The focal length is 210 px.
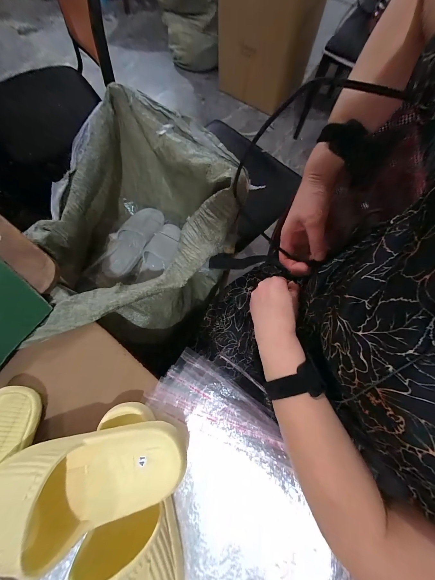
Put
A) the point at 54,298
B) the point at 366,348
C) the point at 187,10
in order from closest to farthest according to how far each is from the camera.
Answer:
1. the point at 366,348
2. the point at 54,298
3. the point at 187,10

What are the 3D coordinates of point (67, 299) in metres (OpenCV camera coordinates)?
(-0.264, 0.017, 0.377)

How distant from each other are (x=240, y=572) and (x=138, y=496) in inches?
6.37

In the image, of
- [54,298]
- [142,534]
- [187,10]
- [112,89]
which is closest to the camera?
[142,534]

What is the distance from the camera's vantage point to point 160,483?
0.864ft

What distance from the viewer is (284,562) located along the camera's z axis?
26.7cm

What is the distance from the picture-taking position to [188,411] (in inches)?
12.58

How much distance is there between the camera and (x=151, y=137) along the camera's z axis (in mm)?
528

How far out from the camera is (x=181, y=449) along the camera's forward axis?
274 mm

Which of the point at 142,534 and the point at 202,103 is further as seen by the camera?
the point at 202,103

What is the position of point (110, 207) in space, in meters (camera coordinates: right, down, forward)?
(-0.365, -0.279, 0.725)

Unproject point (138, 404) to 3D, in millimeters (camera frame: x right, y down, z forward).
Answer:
(-117, 170, 316)

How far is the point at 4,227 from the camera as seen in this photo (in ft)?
1.412

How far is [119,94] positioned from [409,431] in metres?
0.775

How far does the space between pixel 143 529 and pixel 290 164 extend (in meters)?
1.792

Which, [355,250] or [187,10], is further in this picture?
[187,10]

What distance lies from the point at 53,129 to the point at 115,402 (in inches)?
55.37

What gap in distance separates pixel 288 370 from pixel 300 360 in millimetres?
20

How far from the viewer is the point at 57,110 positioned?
104.1cm

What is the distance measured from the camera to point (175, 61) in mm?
1868

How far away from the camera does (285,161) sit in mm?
1482

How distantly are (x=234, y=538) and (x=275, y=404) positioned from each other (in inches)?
7.41

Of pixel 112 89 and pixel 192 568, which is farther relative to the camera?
pixel 112 89
